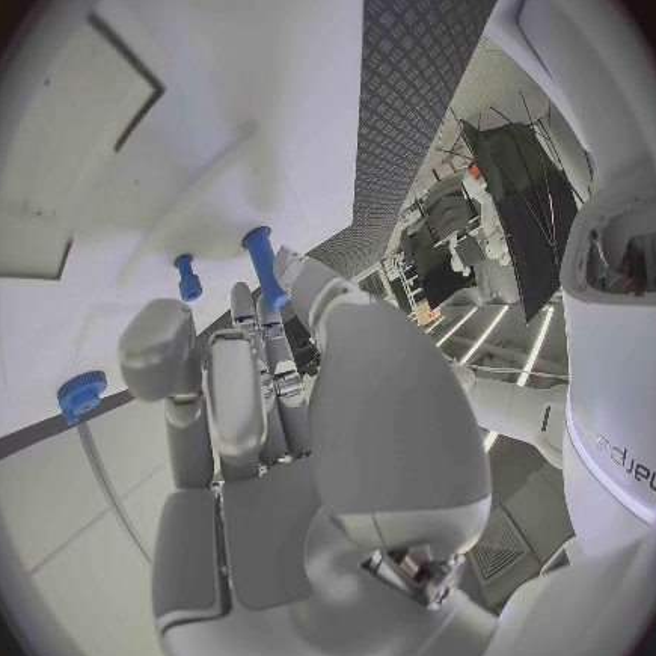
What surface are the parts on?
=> They are on a smooth white tabletop.
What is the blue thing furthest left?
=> A blue gear-like part
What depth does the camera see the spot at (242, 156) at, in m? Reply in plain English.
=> Looks like 0.075 m.
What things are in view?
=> Robot hand, blue plastic parts, white table, white robot arm, black umbrella-like fabric, strip lights
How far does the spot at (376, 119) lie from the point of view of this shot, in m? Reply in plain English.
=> Looks like 0.099 m.
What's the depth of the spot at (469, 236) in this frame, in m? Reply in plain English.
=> Its depth is about 2.079 m.
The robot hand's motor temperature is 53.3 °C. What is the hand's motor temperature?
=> The robot hand's motor temperature is 53.3 °C.
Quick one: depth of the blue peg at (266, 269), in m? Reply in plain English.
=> Around 0.126 m.
